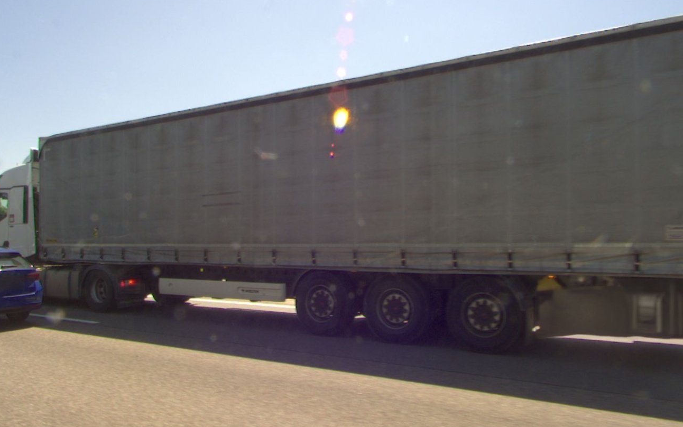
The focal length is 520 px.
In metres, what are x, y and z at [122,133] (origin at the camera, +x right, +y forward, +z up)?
(-4.64, 10.85, 1.63)

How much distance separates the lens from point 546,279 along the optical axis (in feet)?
23.5

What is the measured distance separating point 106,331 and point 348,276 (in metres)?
4.26

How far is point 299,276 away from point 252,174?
2.67m

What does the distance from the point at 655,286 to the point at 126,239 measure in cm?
936

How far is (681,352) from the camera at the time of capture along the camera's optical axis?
7373 millimetres

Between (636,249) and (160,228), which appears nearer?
(636,249)

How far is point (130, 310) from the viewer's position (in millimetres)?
11441

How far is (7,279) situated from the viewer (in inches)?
338

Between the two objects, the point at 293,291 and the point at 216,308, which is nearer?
the point at 293,291

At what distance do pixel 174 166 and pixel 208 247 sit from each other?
174cm

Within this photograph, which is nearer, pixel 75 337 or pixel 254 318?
pixel 75 337

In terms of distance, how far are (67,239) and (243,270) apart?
4.91 metres

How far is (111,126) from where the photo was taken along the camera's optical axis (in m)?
11.1

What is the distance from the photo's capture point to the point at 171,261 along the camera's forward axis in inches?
393

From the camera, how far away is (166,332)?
8.54m

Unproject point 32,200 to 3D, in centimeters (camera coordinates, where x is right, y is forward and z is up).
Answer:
(-769, 1255, 31)

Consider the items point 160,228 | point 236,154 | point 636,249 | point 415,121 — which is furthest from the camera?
point 160,228

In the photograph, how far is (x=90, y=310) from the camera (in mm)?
11295

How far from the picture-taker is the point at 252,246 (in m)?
8.97

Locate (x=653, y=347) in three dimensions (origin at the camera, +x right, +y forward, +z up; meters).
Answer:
(4.53, 7.72, -1.89)

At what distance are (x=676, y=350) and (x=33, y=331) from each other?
33.1 feet

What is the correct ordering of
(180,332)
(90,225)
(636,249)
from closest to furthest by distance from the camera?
(636,249), (180,332), (90,225)
